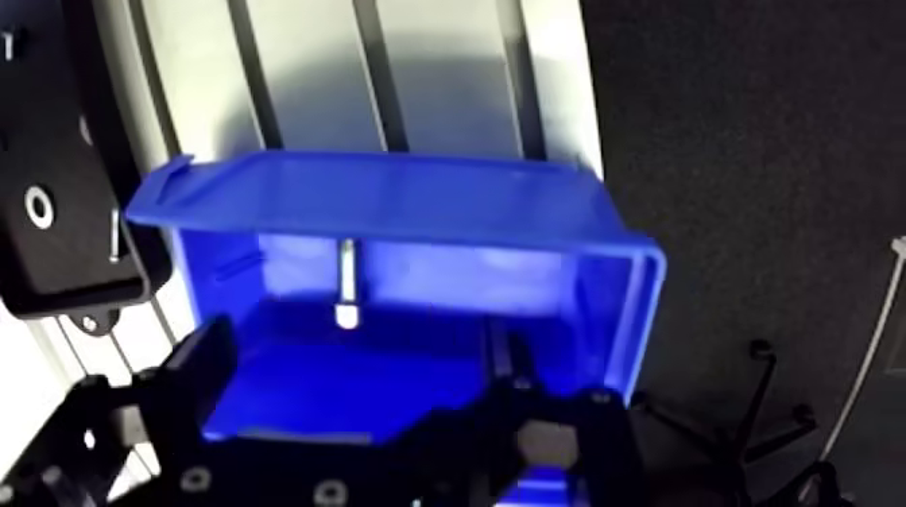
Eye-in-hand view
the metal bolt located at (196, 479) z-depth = 8.1 cm
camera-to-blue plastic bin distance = 21.4 cm
